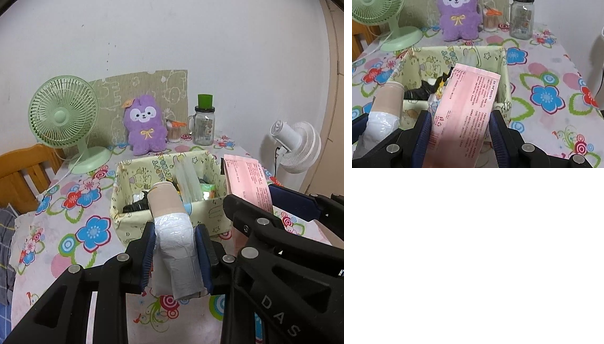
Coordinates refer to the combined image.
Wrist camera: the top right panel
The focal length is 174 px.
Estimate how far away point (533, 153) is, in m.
0.071
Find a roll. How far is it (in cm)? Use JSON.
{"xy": [384, 118], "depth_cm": 13.0}
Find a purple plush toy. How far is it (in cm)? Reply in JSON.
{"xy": [458, 11], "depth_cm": 52.4}
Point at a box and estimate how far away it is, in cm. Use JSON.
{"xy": [505, 103], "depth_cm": 21.1}
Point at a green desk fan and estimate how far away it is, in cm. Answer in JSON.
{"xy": [374, 2], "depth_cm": 41.4}
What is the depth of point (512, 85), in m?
0.375
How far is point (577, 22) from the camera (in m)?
0.595
